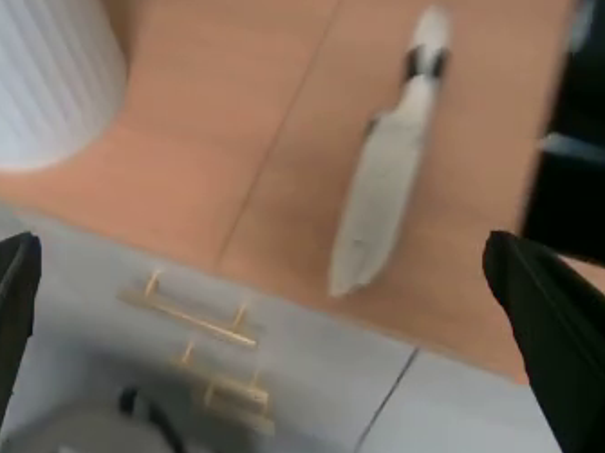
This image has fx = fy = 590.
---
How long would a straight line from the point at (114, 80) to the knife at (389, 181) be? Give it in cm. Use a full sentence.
The point at (114, 80) and the knife at (389, 181) are 23.3 cm apart.
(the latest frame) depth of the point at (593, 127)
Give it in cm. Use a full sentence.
From the lens, the point at (593, 127) is about 47.2 cm away.
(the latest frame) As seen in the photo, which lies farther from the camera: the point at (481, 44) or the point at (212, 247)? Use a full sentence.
Between the point at (481, 44) and the point at (212, 247), the more distant from the lens is the point at (481, 44).
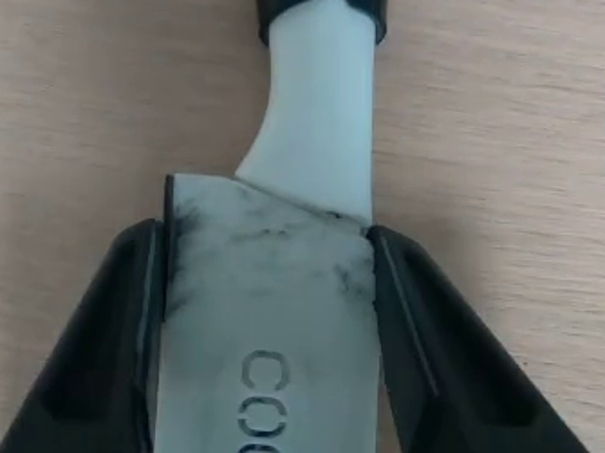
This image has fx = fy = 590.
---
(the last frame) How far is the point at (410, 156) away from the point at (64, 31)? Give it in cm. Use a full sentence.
Between the point at (410, 156) and the point at (64, 31), the distance is 9.5 cm.
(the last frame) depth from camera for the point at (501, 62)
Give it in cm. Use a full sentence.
The range from the camera to the point at (501, 62) is 16.4 cm.
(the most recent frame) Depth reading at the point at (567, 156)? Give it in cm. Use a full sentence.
Measured from the camera, the point at (567, 156) is 16.0 cm away.
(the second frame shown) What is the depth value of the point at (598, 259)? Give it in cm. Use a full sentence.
In camera coordinates, the point at (598, 259) has a depth of 15.6 cm.
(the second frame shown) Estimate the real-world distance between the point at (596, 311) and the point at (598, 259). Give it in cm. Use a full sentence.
The vector from the point at (596, 311) to the point at (598, 259) has a length of 1.3 cm.
